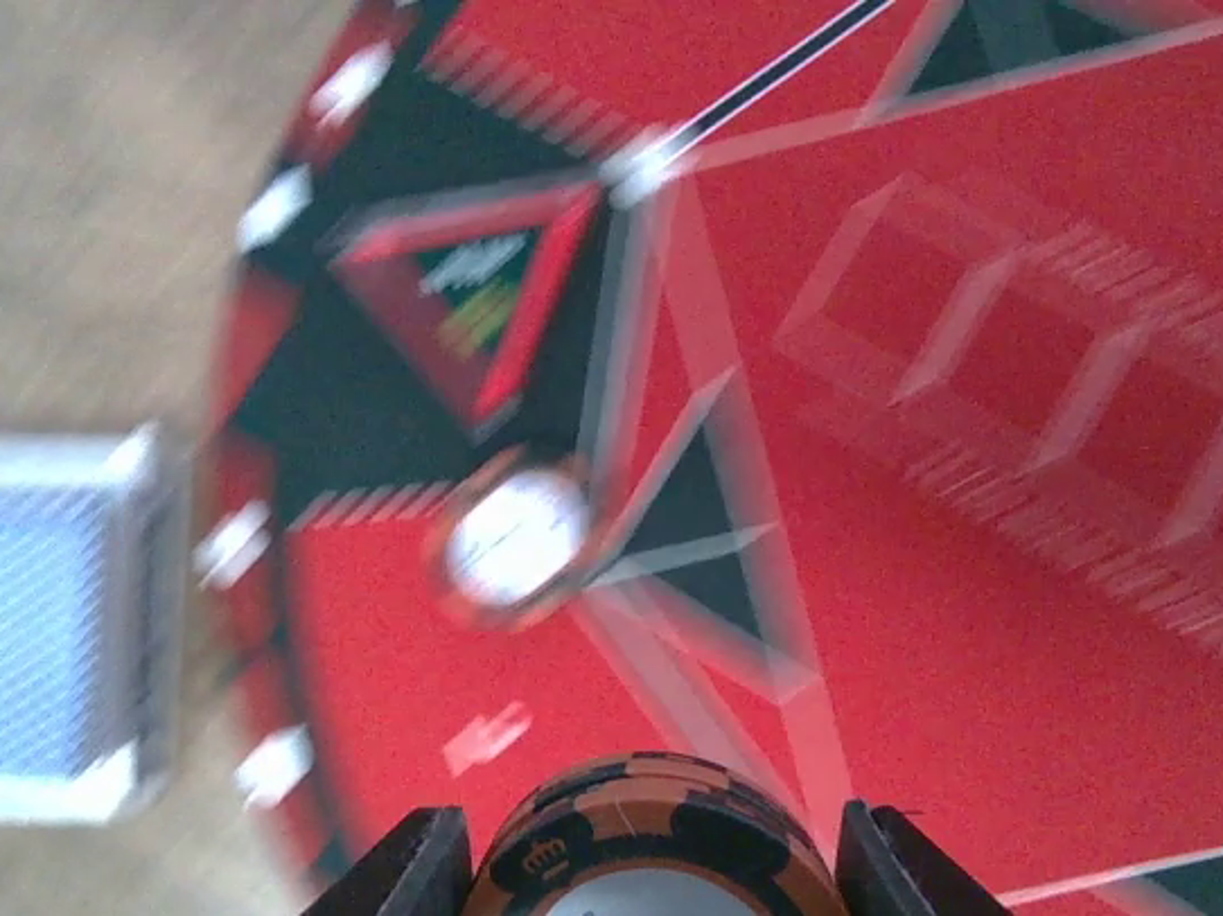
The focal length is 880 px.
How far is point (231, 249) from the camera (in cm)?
24.5
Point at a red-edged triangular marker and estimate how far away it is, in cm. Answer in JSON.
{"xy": [459, 283], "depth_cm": 23.6}
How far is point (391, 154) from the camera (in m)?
0.242
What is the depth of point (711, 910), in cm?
8.2
